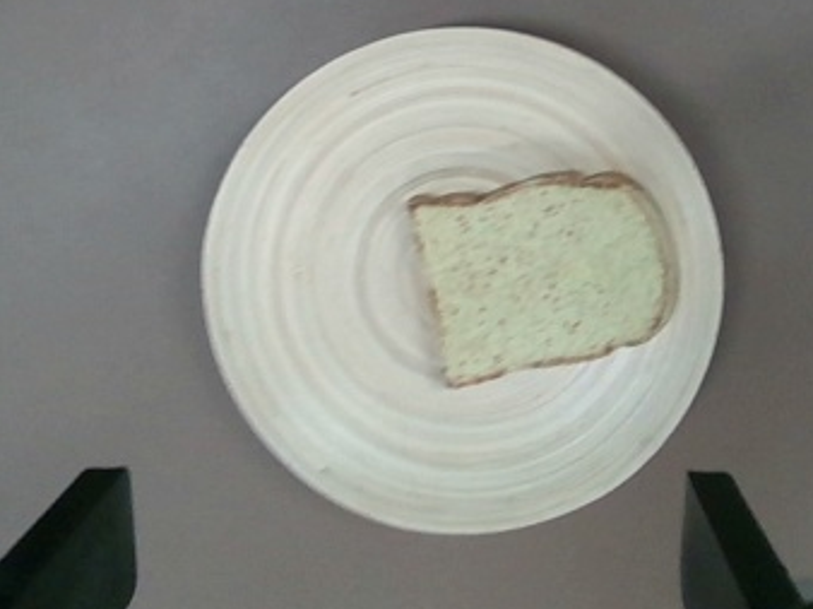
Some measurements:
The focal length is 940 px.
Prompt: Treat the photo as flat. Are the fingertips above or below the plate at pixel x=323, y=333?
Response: The fingertips appear below the plate at pixel x=323, y=333 in the photo.

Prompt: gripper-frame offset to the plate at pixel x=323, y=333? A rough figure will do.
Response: In the tool frame, the offset from the fingertips to the plate at pixel x=323, y=333 is 8 cm to the left, 7 cm down and 39 cm forward.

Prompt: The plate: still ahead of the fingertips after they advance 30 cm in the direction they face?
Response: Yes.

